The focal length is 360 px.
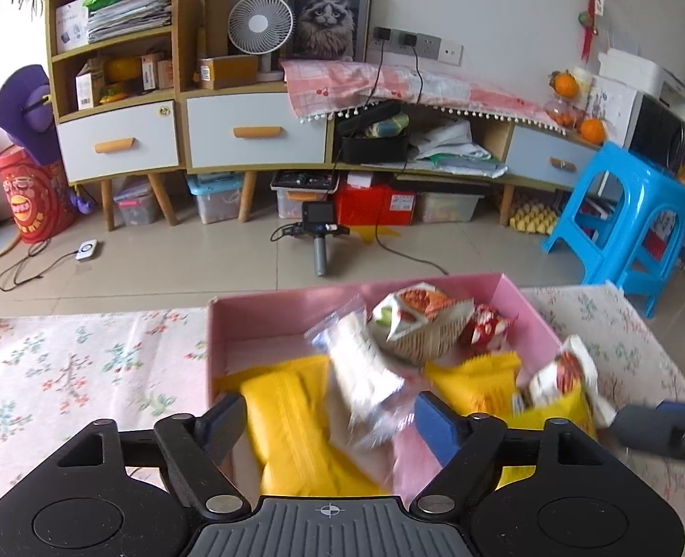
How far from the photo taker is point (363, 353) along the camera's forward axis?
0.717 feet

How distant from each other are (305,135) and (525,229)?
2.741 ft

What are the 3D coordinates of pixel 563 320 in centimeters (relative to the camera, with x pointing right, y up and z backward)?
(23.9, -4.0, -33.6)

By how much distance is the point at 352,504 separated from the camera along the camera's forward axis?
54 mm

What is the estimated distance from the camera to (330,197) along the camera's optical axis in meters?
1.096

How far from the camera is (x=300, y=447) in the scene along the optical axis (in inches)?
6.54

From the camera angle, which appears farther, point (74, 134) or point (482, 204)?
point (482, 204)

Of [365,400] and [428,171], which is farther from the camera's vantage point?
[428,171]

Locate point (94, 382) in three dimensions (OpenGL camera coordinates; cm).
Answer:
(-19.6, -7.8, -22.8)

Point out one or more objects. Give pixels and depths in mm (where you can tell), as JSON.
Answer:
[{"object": "clear packet", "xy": [361, 370]}, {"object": "pink box", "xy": [515, 292], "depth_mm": 291}]

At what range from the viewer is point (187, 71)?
775 mm

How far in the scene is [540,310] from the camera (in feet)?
1.130

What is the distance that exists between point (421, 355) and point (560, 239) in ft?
3.544

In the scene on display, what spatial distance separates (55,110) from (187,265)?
0.624 meters

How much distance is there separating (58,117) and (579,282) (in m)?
1.651

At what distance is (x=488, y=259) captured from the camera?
3.362 ft

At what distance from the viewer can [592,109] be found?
3.455 ft

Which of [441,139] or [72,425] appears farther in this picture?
[441,139]
